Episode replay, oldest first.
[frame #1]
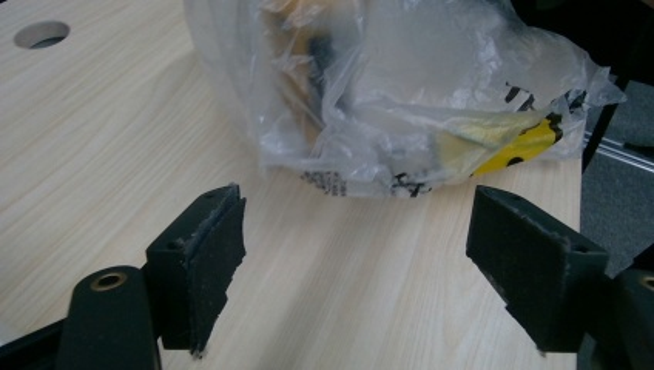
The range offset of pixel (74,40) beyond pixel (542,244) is 264 millimeters.
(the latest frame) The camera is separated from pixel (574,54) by 257 millimeters.
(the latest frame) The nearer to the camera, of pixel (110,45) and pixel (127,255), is pixel (127,255).
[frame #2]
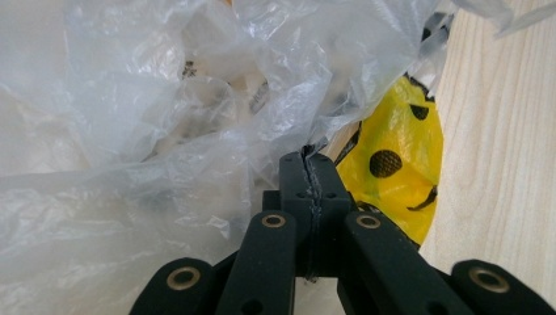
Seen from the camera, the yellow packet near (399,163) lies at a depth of 94 millimeters.
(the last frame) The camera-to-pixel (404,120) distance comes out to 96 millimeters.
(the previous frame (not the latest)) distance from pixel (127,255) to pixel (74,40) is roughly 262 millimeters
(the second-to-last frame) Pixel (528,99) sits 242 millimeters from the camera.
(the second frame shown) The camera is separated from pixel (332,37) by 121 millimeters.
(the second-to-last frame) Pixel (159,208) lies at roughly 235 millimeters from the camera.
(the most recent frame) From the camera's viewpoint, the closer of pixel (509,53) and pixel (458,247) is pixel (458,247).
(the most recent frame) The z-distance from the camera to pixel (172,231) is 96 millimeters.
